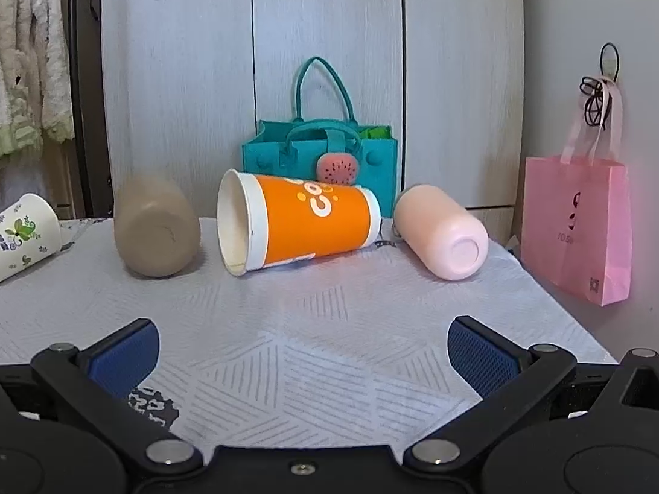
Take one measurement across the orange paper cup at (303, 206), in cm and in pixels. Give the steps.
Physical span ≈ 14.9 cm
Opposite edges: (217, 226), (372, 192)
Apparent span = √((372 - 217)² + (226 - 192)²) = 159 px
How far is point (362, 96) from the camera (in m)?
1.029
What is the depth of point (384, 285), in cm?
36.8
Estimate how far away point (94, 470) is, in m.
0.049
